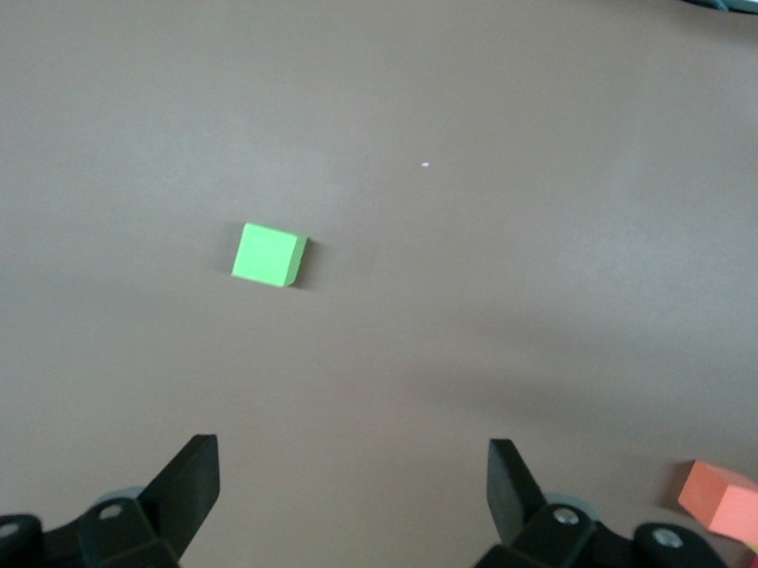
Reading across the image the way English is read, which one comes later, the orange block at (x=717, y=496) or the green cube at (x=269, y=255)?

The orange block.

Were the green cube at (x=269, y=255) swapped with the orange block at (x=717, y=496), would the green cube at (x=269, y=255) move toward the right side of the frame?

Yes.

